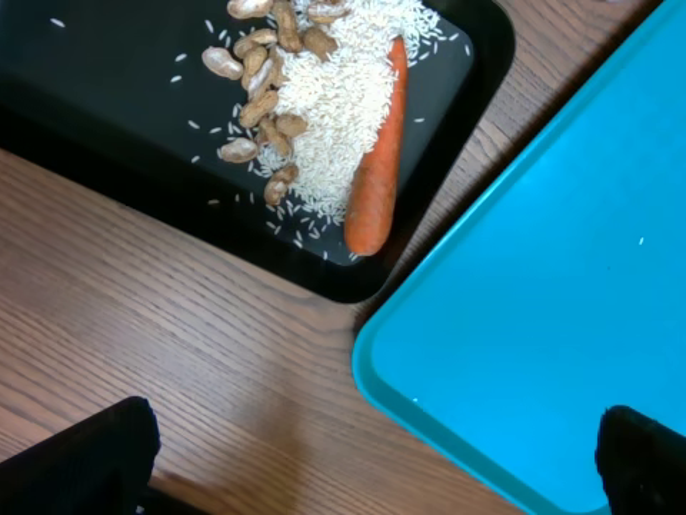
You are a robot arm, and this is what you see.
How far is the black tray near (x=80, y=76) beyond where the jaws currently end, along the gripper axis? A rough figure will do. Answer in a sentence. Along the gripper's pointing direction, the black tray near (x=80, y=76) lies ahead of the fingertips by 21cm.
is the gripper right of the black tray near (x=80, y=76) yep
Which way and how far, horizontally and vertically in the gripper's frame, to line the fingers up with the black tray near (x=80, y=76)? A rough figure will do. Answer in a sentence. The in-plane displacement from the gripper axis to the black tray near (x=80, y=76) amounts to 17cm to the left and 5cm up.
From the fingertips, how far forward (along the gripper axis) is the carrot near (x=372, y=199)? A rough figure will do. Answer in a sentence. Along the tool axis, the carrot near (x=372, y=199) sits beyond the tool tip by 19cm.
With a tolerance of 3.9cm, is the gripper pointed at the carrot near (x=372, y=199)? yep
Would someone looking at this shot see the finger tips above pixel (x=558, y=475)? Yep.
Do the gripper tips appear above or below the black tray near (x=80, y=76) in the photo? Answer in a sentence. The gripper tips appear below the black tray near (x=80, y=76) in the photo.
